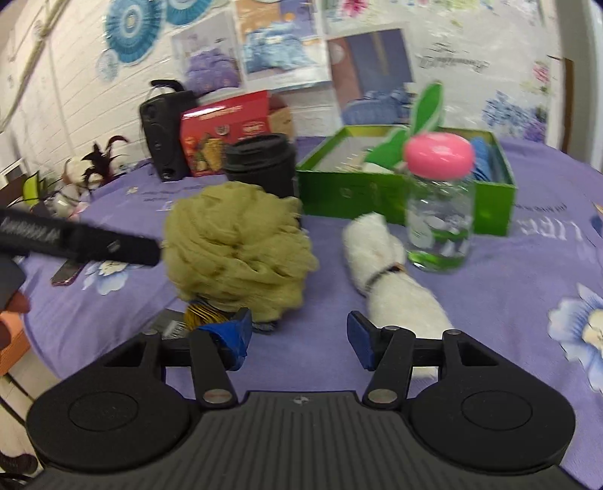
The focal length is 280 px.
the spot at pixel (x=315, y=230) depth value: 358 mm
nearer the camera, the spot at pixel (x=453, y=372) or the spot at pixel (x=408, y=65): the spot at pixel (x=453, y=372)
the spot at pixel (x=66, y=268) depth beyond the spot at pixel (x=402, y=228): 53 mm
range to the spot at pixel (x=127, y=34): 559 mm
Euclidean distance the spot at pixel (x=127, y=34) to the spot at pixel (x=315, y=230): 874 mm
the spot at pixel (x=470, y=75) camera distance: 399 mm
